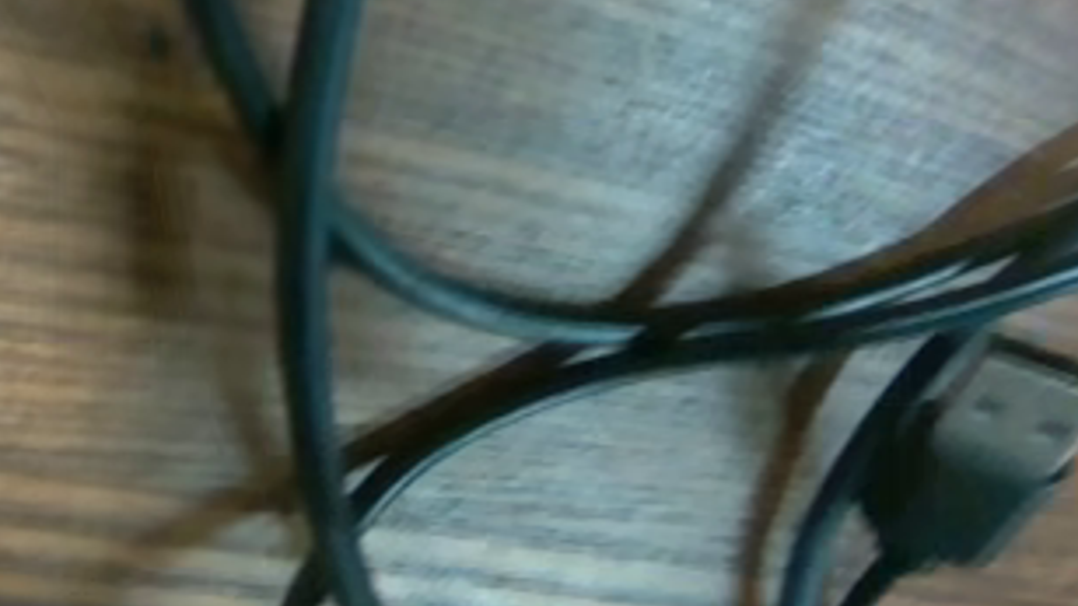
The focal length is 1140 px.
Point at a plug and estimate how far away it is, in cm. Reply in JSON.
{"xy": [978, 474], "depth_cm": 14.5}
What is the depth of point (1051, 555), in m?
0.16
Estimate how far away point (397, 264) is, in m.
0.10
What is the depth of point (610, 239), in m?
0.11
